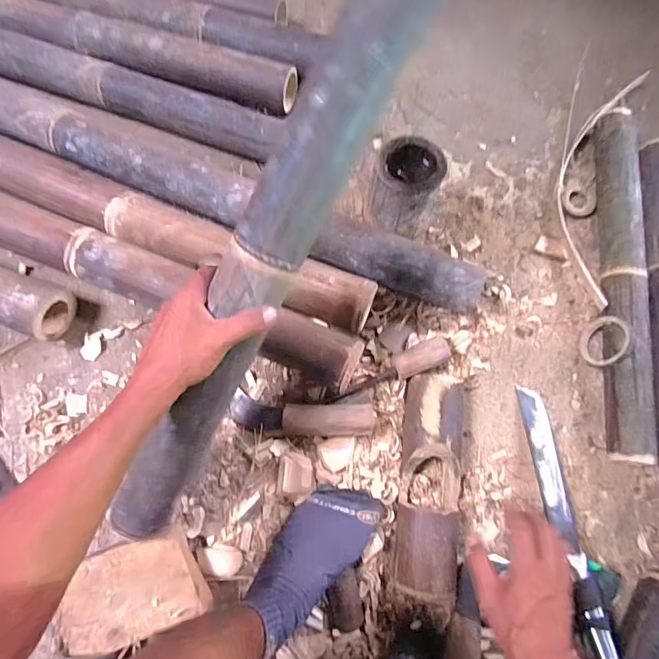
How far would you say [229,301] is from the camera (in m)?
0.399

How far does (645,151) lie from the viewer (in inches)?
26.79

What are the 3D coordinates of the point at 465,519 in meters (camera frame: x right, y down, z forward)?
(0.189, 0.265, 0.560)

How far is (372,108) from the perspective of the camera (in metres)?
0.357

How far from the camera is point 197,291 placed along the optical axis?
0.398 meters

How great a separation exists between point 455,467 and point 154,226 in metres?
0.553

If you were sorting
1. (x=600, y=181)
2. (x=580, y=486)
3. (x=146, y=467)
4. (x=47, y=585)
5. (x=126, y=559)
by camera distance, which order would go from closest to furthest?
1. (x=47, y=585)
2. (x=146, y=467)
3. (x=126, y=559)
4. (x=580, y=486)
5. (x=600, y=181)

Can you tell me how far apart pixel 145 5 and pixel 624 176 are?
2.844ft

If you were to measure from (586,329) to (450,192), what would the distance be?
12.43 inches

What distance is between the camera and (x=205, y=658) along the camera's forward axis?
25.4cm

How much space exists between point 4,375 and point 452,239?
733 mm

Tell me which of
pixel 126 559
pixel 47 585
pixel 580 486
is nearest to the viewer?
pixel 47 585

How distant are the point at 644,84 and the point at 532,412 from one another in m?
0.675

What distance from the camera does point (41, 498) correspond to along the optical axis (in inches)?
11.40

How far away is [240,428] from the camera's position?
59.3cm

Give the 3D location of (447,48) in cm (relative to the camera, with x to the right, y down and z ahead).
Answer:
(22.8, -54.2, 79.8)

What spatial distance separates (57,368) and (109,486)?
1.257 feet

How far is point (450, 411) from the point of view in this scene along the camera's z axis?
1.826ft

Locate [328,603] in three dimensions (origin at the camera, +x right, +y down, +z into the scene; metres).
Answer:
(-0.001, 0.369, 0.542)

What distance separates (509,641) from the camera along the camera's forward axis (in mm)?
373

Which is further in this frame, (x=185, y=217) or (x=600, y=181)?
(x=600, y=181)

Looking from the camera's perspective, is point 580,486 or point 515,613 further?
point 580,486
